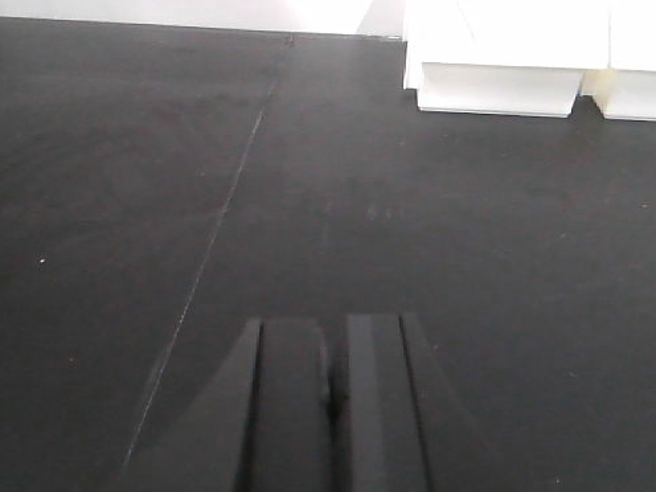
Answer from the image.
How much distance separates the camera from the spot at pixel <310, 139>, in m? It's roughly 0.520 m from the lens.
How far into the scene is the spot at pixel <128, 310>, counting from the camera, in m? 0.354 m from the camera.
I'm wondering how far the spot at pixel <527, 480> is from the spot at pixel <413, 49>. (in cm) Estimated: 37.4 cm.
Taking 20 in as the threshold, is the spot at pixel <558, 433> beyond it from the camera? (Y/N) N
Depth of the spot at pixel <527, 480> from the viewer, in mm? 284 mm or so.
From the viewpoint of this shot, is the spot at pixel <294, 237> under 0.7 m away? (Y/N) Y
